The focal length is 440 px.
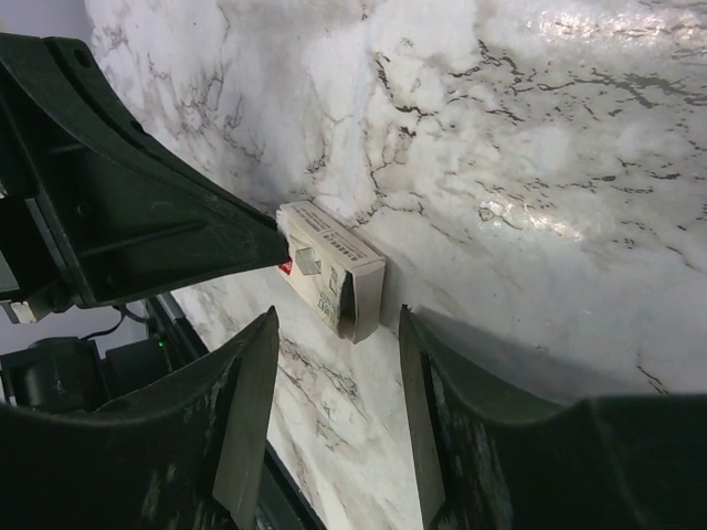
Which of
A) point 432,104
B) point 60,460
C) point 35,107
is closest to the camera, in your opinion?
point 60,460

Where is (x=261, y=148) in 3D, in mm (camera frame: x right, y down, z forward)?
(-47, -59, 215)

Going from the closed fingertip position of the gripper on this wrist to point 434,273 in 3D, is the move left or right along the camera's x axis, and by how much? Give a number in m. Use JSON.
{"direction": "right", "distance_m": 0.031}

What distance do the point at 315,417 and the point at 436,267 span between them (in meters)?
0.131

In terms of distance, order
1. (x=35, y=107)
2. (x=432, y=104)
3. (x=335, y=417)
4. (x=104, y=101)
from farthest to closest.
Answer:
(x=335, y=417) → (x=104, y=101) → (x=35, y=107) → (x=432, y=104)

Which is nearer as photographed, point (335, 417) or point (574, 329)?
point (574, 329)

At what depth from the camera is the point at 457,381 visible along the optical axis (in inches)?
3.44

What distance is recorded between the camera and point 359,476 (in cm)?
20.5

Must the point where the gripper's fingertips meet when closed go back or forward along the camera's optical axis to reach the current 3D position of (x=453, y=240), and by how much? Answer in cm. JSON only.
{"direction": "back", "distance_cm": 2.1}

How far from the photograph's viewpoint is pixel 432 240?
13.6cm

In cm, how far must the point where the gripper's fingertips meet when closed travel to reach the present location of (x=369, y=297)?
1.5

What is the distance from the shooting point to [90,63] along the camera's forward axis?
17.4cm

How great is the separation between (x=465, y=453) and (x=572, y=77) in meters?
0.080

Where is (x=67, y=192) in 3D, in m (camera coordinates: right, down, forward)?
(-0.108, -0.028, 0.160)

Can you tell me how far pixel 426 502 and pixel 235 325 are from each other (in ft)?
0.743

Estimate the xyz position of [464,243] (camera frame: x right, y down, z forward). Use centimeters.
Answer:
(3.1, -0.7, 12.6)

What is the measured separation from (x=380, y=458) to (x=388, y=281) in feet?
0.273

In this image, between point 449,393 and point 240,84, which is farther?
point 240,84

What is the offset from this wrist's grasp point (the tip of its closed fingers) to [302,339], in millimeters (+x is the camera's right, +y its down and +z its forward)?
(-22, 17, 74)

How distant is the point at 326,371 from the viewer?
20.9 centimetres

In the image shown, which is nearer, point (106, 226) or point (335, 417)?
point (106, 226)

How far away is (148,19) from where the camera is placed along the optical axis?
31.5cm

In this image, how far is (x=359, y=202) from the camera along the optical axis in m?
0.161

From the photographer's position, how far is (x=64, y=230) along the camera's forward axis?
0.159 meters

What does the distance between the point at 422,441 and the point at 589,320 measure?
0.048 m

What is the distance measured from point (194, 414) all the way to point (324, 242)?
0.316 ft

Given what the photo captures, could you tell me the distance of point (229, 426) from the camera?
0.091 meters
